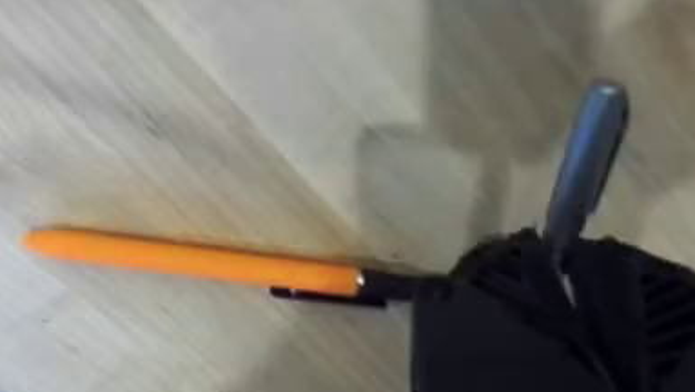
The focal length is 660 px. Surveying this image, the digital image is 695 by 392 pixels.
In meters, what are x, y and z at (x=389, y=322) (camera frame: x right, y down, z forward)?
(0.017, 0.049, 0.258)

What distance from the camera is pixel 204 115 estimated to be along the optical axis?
219 mm

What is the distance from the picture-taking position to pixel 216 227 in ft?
0.776

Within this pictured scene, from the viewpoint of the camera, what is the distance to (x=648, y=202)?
0.787ft

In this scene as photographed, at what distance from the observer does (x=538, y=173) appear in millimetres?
233

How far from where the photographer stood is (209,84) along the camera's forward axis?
8.44 inches

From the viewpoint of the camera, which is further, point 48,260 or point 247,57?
point 48,260

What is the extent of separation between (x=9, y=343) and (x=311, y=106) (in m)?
0.144

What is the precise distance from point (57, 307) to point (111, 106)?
8.2 cm

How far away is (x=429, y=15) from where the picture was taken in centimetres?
20.7

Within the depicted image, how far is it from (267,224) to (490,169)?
0.268 ft

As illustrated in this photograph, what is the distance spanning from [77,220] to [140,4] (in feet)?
0.257

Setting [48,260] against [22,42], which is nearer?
[22,42]

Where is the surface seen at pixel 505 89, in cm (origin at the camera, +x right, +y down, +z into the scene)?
(5.3, -3.6, 21.9)

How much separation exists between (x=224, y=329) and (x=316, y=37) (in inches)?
4.61

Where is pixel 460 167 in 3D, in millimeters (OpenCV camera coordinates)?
(40, -10, 231)

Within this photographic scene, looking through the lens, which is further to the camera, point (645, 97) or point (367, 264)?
point (367, 264)

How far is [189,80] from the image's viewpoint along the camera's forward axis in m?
0.214

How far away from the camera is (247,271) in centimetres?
23.6

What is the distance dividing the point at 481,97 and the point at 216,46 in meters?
0.087

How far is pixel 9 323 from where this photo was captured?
250 millimetres
